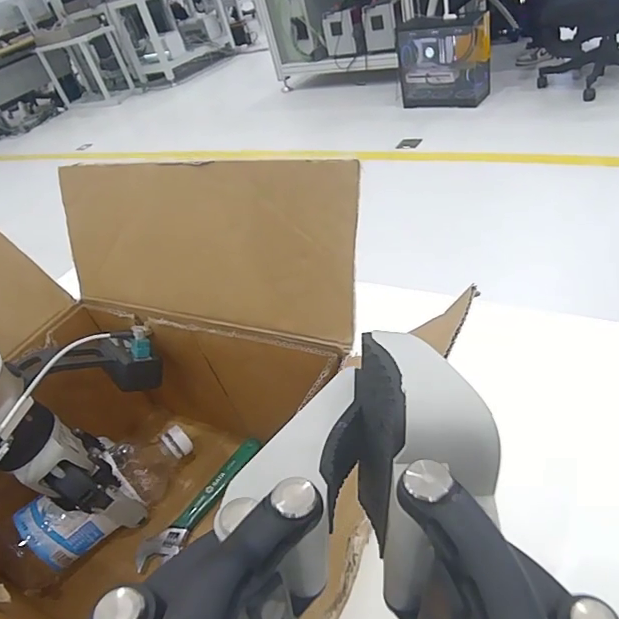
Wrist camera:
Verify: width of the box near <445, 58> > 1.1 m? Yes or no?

No.

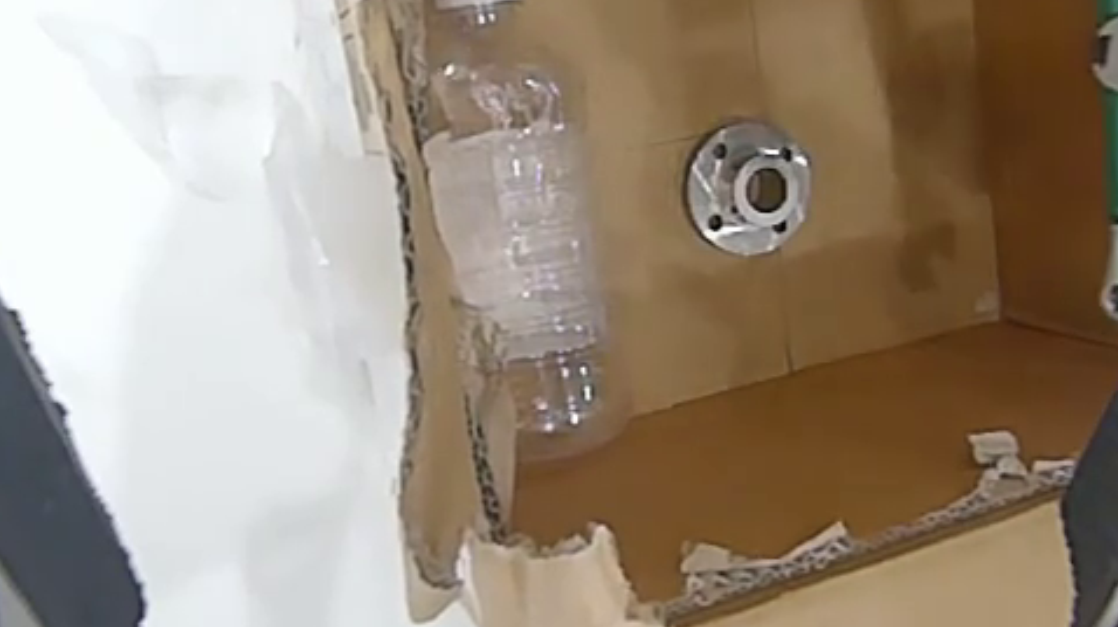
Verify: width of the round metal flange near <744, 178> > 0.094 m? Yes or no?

No.

